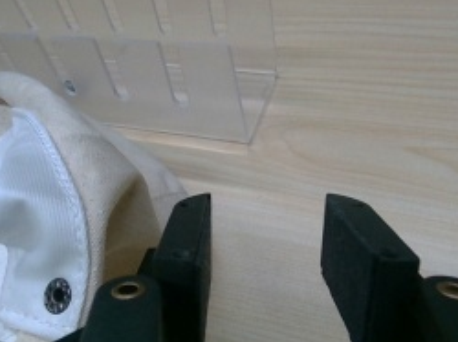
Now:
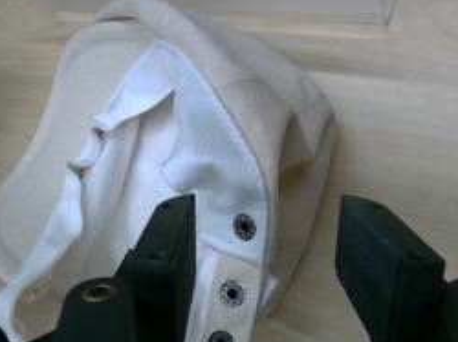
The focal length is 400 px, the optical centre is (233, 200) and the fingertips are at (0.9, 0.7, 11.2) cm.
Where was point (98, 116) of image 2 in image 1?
out of view
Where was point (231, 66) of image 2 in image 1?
[79, 124]
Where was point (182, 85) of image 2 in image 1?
[19, 136]
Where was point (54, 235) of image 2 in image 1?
out of view
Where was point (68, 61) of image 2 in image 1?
out of view
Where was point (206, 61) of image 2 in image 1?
[52, 116]
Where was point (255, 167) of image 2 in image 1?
[78, 212]
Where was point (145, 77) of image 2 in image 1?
out of view
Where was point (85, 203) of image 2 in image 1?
out of view
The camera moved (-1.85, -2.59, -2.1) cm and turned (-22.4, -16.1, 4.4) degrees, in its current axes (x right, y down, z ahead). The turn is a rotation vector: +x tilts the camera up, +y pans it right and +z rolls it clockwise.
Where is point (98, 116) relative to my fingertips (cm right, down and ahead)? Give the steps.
Match in image 1: out of view, so can't triangulate
Estimated depth ≈ 26.2 cm
Right of the camera = (x − centre x) × depth ÷ focal length = (98 − 233) × 26.2 ÷ 400 = -8.8 cm
Down from the camera = (y − centre y) × depth ÷ focal length = (116 − 200) × 26.2 ÷ 400 = -5.5 cm
From the fingertips = (right, down, depth) − fingertips = (-8.8, -5.5, 26.2) − (0.9, 0.7, 11.2) = (-9.7, -6.2, 15.0) cm
Would closing now pinch that exact spot? no
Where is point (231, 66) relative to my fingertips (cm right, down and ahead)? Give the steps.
Match in image 1: (79, 124)
Lens distortion: small
With the camera's turn undone = (79, 124) rotated by (22.4, 16.1, -4.4) degrees = (173, -39)
Disparity in y = -39 − 66 = -105 px
Pixels from centre = -39 − 200 = -239 px
Depth = (focal length × move down − pixels from centre × move ahead) ÷ disparity = (400 × (-2.59) − (-239) × (-2.1)) ÷ (-105) = (-1036 − 501.9) ÷ (-105) = -1537.9 ÷ (-105) = 14.6 cm
Right of the camera = (x − centre x) × depth ÷ focal length = (231 − 233) × 14.6 ÷ 400 = -0.1 cm
Down from the camera = (y − centre y) × depth ÷ focal length = (66 − 200) × 14.6 ÷ 400 = -4.9 cm
From the fingertips = (right, down, depth) − fingertips = (-0.1, -4.9, 14.6) − (0.9, 0.7, 11.2) = (-1.0, -5.6, 3.4) cm
Would closing now pinch that exact spot? no
